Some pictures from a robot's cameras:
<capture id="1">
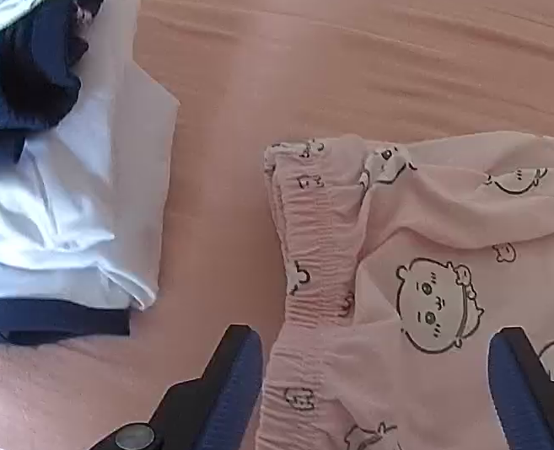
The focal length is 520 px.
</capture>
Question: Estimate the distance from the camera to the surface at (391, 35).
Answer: 33.1 centimeters

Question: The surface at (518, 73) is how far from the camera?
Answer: 30.8 centimeters

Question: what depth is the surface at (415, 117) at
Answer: 28.7 centimeters

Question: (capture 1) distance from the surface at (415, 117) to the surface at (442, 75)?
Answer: 4.6 centimeters

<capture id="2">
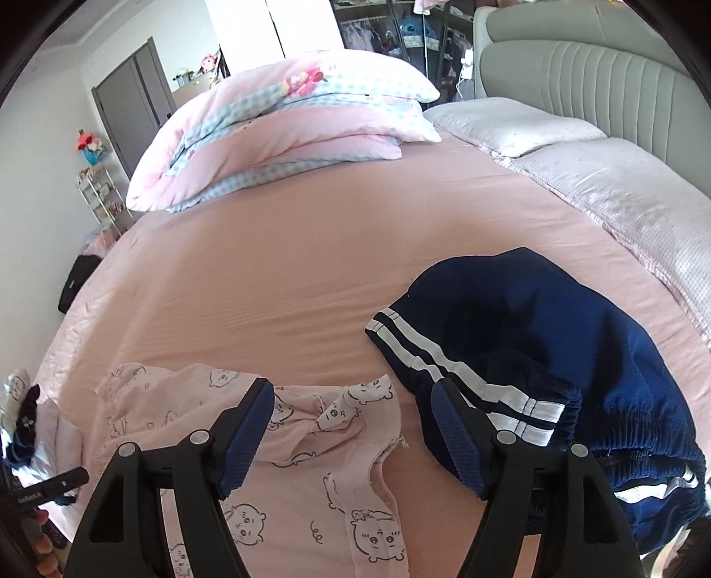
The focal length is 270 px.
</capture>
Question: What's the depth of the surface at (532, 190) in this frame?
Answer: 38.4 centimeters

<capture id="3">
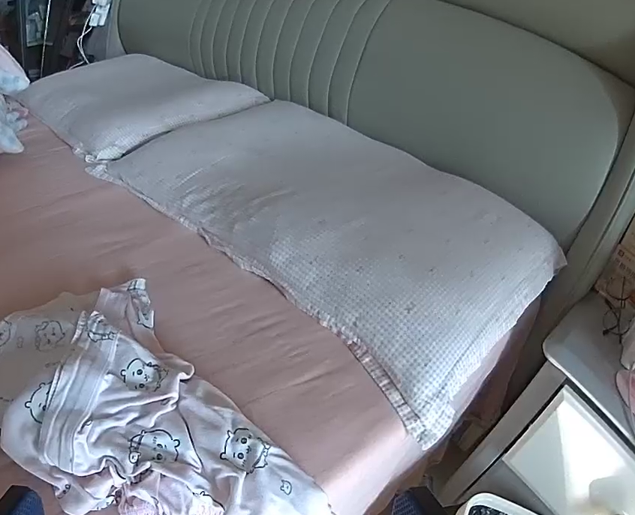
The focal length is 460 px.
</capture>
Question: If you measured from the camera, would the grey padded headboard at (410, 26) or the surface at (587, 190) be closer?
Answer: The surface at (587, 190)

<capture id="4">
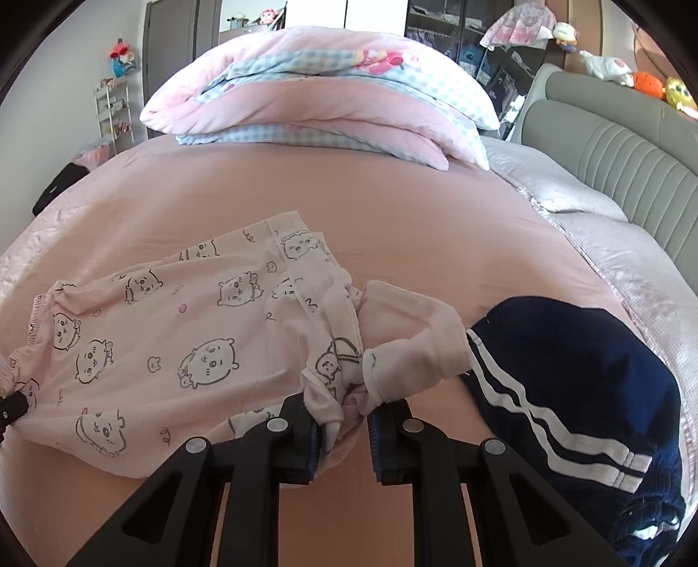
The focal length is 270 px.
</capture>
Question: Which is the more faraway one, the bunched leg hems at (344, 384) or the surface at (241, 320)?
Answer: The surface at (241, 320)

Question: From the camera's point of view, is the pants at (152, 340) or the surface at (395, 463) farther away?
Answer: The pants at (152, 340)

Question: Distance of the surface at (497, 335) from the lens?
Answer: 21.0 centimeters

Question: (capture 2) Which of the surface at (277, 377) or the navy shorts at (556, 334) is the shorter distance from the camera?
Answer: The navy shorts at (556, 334)

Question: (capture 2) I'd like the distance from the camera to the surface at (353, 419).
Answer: 20.1 centimeters

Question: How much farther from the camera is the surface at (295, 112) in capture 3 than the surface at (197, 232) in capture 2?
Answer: 30.0 centimeters

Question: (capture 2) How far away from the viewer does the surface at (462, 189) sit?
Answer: 42.0 centimeters

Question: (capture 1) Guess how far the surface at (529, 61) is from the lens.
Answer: 31.5 centimeters

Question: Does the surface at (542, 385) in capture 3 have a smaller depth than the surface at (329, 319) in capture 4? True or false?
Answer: False

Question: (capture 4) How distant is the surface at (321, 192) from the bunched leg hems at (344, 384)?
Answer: 37.2 centimeters

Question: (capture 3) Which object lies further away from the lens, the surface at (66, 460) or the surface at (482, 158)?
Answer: The surface at (482, 158)

